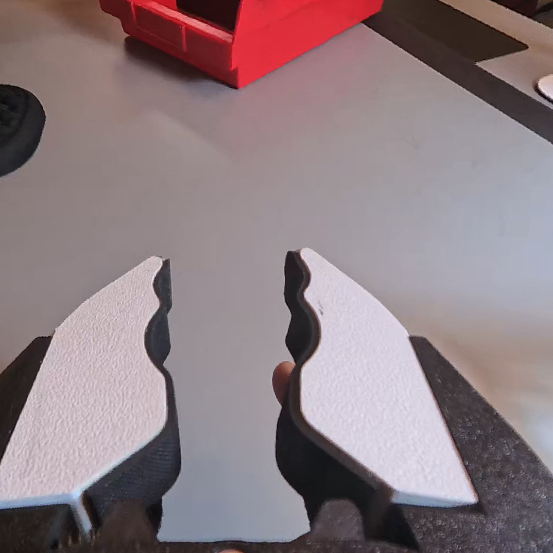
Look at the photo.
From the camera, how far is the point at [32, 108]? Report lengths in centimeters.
about 34.5 cm
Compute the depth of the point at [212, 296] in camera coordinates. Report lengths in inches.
about 10.2 in
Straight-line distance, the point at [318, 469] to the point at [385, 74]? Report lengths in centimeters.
about 46.9 cm
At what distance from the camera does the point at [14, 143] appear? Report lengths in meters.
about 0.314 m
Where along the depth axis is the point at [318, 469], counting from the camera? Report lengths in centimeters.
about 7.0 cm
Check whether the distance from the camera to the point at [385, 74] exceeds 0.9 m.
no
